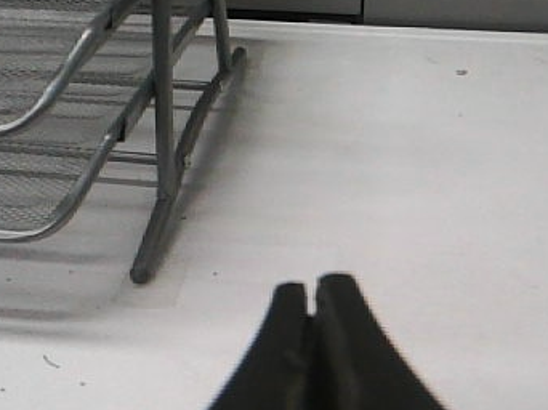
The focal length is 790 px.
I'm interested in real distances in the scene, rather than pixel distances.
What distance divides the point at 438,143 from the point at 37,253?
257 millimetres

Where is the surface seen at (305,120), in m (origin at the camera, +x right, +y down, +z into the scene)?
(0.021, -0.058, 0.539)

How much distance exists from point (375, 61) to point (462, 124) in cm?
11.2

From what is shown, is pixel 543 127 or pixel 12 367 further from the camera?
pixel 543 127

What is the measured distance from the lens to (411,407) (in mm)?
80

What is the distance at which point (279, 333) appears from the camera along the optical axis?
0.10m

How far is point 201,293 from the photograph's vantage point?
1.299 ft

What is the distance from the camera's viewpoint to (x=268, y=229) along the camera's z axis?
439 mm

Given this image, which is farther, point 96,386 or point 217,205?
point 217,205

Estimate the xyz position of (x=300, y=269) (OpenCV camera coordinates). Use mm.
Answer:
(14, 33, 410)

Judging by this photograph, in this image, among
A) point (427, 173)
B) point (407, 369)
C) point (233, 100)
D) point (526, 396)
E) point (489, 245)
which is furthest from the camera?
point (233, 100)

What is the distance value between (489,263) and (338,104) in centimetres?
19.0

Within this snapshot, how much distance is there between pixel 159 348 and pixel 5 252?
0.11 meters

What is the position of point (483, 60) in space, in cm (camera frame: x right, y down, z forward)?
(16.8, -11.6, 62.0)

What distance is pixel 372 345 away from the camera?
0.305ft

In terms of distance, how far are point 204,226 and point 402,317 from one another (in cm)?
12.3

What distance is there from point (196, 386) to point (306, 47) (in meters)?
0.36

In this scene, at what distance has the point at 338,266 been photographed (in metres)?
0.41

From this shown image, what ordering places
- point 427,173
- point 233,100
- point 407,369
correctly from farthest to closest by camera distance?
1. point 233,100
2. point 427,173
3. point 407,369

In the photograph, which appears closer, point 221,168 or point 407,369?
point 407,369

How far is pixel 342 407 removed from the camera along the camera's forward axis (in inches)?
3.24

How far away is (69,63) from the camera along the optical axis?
1.080 ft

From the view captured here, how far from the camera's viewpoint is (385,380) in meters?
0.09
